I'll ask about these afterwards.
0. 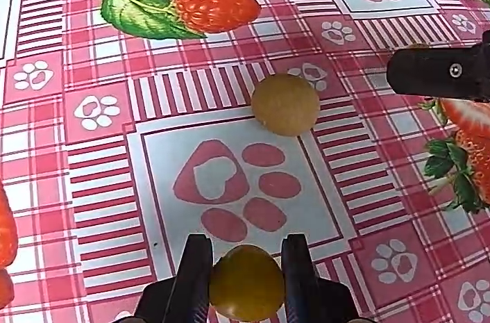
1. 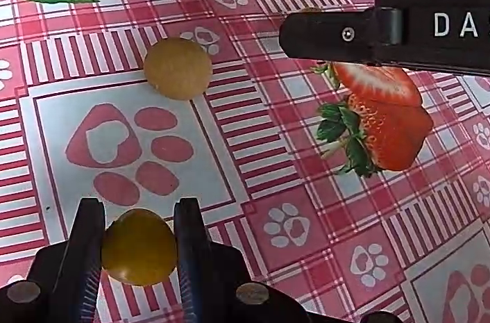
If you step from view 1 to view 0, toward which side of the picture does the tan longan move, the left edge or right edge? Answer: Right edge.
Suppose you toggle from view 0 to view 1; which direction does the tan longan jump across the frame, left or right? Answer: Left.
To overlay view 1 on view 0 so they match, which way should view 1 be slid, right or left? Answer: Right.
